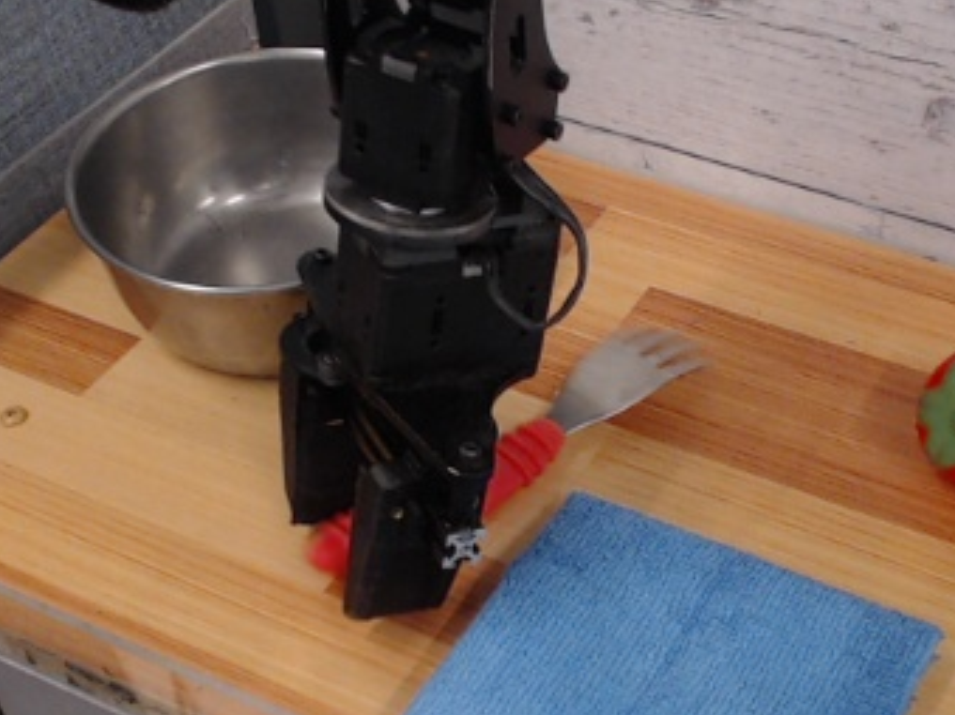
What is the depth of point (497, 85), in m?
0.366
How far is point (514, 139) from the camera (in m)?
0.386
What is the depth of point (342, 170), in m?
0.388
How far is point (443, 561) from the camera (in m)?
0.400
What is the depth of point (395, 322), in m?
0.399
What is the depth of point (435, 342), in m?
0.408
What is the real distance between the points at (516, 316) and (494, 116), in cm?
5.9
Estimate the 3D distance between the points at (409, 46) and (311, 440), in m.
0.121
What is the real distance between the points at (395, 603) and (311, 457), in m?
0.051
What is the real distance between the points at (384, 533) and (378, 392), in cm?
3.3
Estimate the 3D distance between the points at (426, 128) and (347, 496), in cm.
13.2
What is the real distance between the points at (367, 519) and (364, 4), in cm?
12.0
